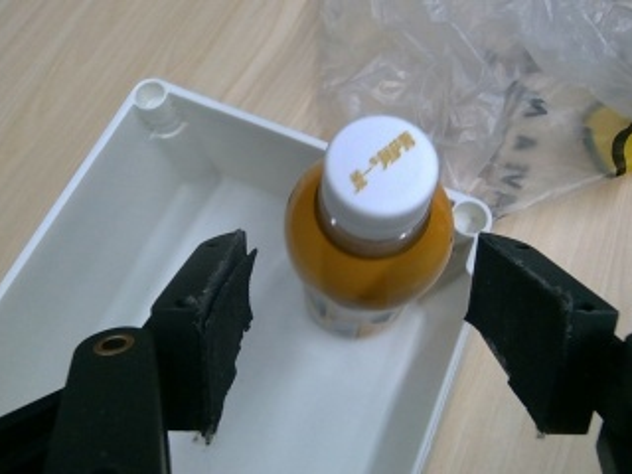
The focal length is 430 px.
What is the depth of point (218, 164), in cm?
27.5
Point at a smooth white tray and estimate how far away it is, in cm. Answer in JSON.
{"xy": [192, 168], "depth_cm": 27.7}
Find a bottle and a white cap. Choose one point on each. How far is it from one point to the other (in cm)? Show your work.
Bottle: at (368, 230), depth ≈ 11.1 cm
White cap: at (380, 178), depth ≈ 10.6 cm
Offset across the image ≈ 1.3 cm
Depth offset = 11.1 − 10.6 = 0.5 cm
Straight-line distance = √(offset across the image² + depth offset²) = √(1.3² + 0.5²) = 1.4 cm
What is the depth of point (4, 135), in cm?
31.0
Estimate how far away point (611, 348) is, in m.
0.069
